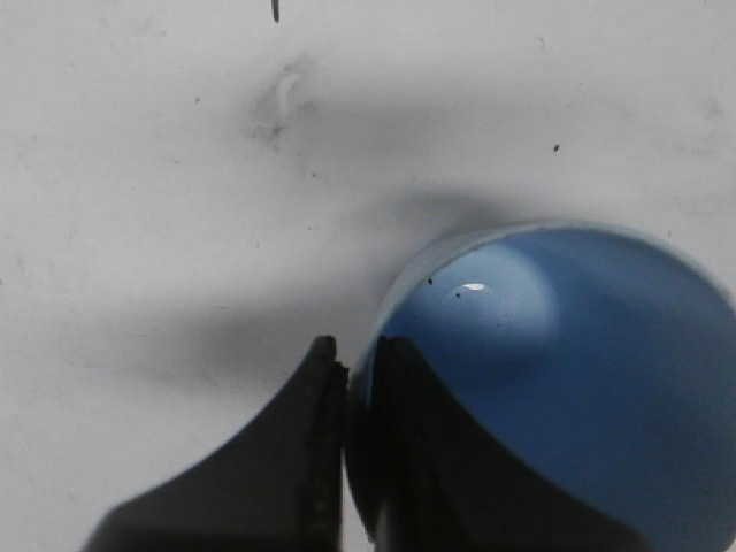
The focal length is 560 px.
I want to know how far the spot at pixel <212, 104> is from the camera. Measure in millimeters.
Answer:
~174 mm
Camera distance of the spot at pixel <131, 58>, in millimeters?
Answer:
~173 mm
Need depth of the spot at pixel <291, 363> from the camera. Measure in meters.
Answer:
~0.182 m
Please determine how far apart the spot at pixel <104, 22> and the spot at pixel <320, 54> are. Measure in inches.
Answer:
~2.6 in
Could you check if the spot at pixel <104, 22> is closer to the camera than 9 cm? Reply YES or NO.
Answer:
NO
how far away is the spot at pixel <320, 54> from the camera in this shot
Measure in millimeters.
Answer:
~173 mm
